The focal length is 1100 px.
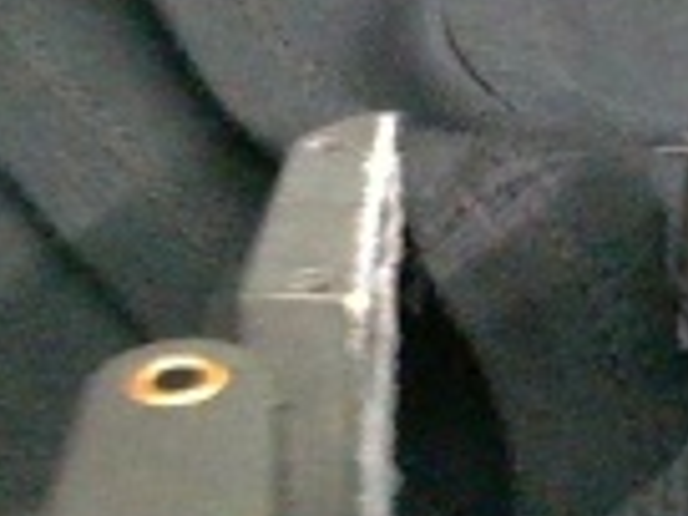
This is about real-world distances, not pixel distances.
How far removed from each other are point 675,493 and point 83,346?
0.064 metres

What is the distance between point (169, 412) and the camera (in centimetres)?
6.7

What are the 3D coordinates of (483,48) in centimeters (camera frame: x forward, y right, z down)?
(15.5, 2.0, -3.0)

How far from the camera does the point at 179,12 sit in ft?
0.459

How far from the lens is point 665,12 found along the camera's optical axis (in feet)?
0.551

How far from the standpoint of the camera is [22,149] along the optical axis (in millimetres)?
130

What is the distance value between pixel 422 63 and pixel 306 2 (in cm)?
1.8

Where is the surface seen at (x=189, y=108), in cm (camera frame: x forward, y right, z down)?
(13.8, -1.9, -1.9)

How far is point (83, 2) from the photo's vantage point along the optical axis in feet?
0.451

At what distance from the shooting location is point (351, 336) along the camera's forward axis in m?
0.075

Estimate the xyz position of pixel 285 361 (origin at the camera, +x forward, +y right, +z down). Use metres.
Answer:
(0.076, -0.004, 0.007)

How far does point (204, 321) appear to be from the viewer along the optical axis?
0.127 m

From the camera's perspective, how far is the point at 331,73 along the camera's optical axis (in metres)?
0.145

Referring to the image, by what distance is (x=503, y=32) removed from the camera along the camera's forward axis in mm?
157
